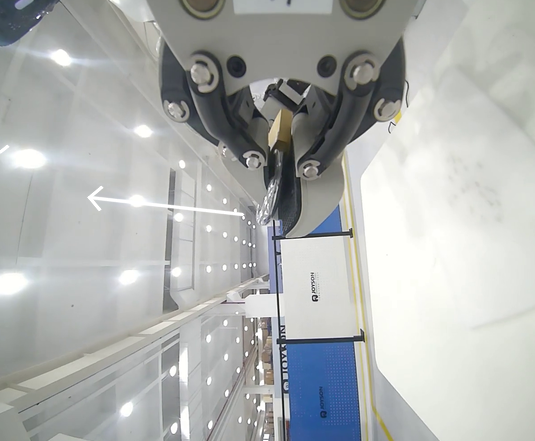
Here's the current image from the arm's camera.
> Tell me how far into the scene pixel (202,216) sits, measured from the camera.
36 ft.
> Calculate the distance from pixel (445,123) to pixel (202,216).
37 ft.
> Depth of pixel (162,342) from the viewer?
25 ft.
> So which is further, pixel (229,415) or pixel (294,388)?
Pixel (229,415).
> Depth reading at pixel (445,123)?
1 ft.
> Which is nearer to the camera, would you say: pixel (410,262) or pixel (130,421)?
Pixel (410,262).
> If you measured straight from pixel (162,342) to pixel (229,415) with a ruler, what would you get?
19 ft.
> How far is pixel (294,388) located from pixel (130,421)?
22 ft.
